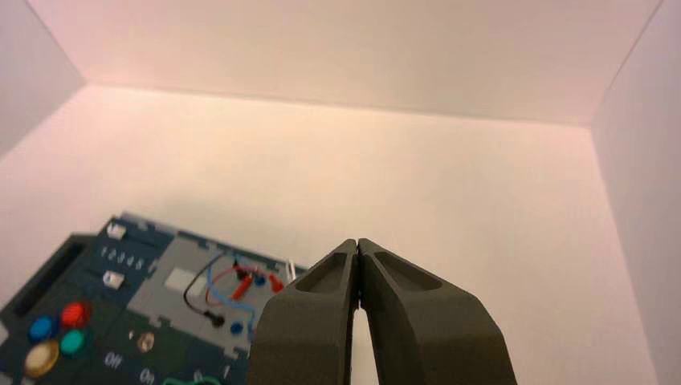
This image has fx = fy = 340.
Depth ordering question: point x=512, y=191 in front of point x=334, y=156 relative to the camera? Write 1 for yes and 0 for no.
1

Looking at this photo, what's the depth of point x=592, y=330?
40.8 cm

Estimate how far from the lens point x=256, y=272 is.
41.2 cm

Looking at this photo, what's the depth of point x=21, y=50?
71.0 cm

